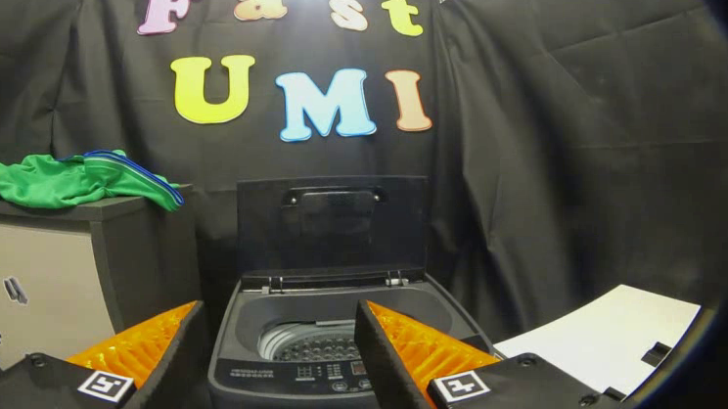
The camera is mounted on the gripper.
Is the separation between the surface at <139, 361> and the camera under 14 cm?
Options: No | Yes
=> Yes
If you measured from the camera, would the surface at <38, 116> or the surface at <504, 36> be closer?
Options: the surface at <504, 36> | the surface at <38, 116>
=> the surface at <38, 116>
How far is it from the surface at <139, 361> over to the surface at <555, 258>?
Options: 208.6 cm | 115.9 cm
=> 115.9 cm
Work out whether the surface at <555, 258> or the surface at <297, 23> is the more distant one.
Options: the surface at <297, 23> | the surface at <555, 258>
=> the surface at <297, 23>
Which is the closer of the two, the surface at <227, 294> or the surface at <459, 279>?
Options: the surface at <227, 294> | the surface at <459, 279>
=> the surface at <227, 294>
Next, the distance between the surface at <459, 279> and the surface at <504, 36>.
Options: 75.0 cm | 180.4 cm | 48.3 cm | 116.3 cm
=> 116.3 cm
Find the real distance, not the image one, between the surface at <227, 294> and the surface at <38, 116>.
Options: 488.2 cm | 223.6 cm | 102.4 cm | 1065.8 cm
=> 102.4 cm
